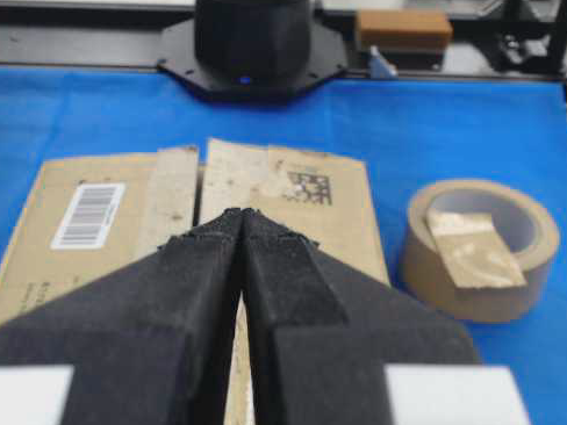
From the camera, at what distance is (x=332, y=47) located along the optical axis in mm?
838

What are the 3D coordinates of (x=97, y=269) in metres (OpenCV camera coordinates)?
(-0.093, 0.029, 0.365)

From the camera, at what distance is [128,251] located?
0.381 meters

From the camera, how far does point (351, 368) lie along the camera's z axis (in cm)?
6.8

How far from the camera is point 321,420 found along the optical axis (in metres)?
0.063

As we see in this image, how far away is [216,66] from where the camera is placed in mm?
760

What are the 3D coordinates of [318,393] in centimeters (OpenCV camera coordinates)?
(0.3, 1.6, 6.5)

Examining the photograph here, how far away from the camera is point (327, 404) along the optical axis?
64mm

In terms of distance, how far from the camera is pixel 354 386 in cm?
6.6

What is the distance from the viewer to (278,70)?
29.82 inches

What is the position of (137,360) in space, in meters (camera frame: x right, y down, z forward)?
(-0.013, 0.014, 0.067)

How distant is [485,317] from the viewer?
0.505 meters
